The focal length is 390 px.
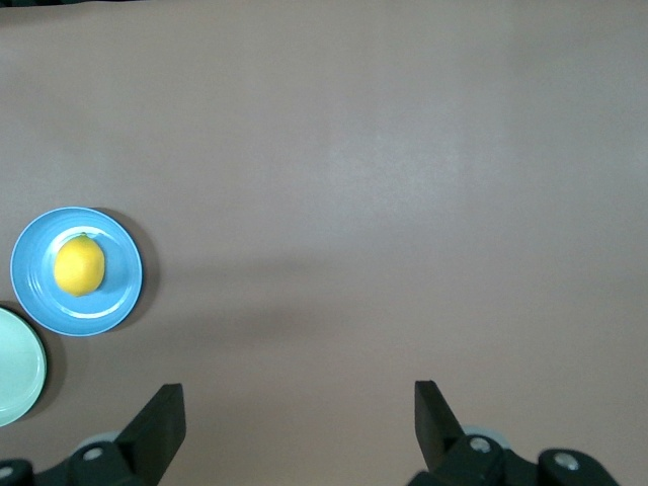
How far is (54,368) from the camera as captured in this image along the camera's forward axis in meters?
0.621

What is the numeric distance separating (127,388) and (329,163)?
1.577 ft

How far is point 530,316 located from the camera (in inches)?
24.11

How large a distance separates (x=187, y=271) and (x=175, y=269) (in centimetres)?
1.9

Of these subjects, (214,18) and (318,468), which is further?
(318,468)

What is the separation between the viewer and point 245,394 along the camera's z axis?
62.3 cm

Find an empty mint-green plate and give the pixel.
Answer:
(14,369)

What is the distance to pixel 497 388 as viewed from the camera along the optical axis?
2.037 ft

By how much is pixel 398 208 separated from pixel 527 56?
29.8cm

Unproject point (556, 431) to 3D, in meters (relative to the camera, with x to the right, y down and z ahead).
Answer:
(0.371, 0.302, 0.626)

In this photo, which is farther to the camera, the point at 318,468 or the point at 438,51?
the point at 318,468

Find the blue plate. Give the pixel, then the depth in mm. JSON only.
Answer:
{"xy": [118, 294], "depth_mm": 602}

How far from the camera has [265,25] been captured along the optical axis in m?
0.581

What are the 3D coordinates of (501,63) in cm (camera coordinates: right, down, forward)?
(26.4, -27.3, 58.5)

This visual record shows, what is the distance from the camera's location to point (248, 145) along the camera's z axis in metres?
0.595

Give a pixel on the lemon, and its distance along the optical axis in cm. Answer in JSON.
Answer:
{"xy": [80, 264], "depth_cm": 54.8}

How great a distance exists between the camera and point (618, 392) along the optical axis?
62.1 centimetres

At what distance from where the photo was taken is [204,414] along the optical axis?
2.052 ft

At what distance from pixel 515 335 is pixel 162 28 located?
2.357 feet
